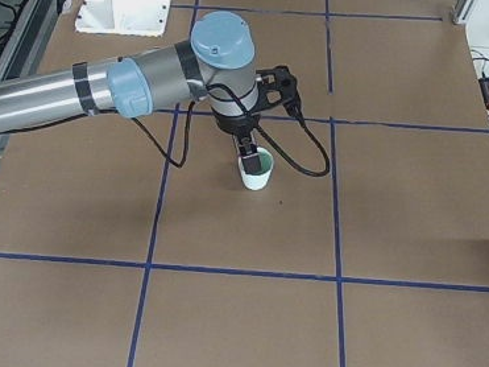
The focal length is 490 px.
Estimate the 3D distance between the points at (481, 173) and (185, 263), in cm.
72.1
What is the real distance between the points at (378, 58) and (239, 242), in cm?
66.8
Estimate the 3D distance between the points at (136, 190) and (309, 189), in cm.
39.9
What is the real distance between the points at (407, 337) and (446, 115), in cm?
57.3
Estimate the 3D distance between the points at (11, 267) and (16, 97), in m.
0.48
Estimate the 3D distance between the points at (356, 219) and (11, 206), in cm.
77.7
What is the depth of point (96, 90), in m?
0.73
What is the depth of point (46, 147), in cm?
119.1
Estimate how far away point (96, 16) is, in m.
1.44
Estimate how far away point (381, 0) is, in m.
1.50
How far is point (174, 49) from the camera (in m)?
0.62
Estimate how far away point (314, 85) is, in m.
1.30
